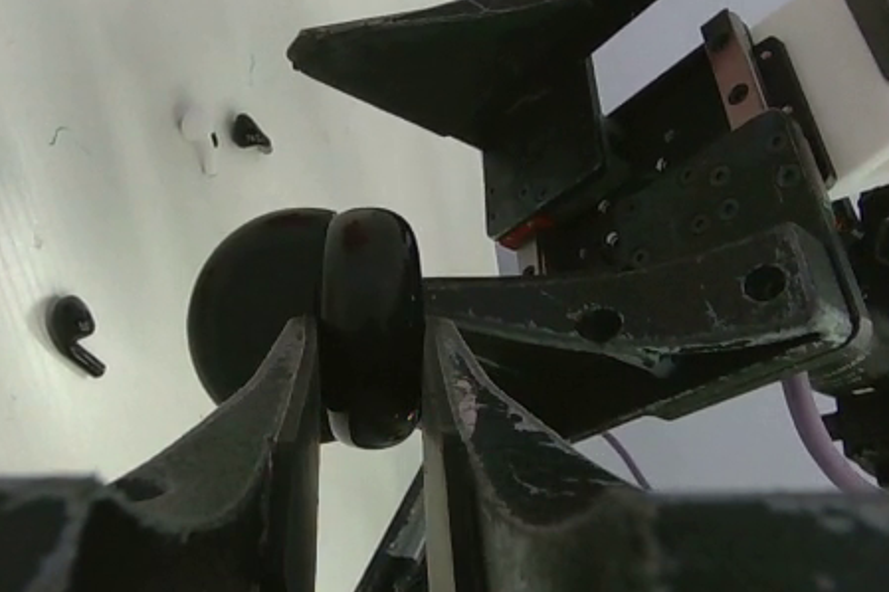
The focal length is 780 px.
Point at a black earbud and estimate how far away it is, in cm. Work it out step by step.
Position in the image: (70, 321)
Edges: (63, 296), (81, 369)
Apparent size = √((81 - 63)² + (369 - 296)²) = 75 px
Real size ≈ 2.6 cm
Distance = focal length × real size / apparent size = 780 × 2.6 / 75 = 27.0 cm
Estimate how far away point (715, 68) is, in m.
0.20
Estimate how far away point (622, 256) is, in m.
0.20
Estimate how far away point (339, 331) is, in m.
0.14
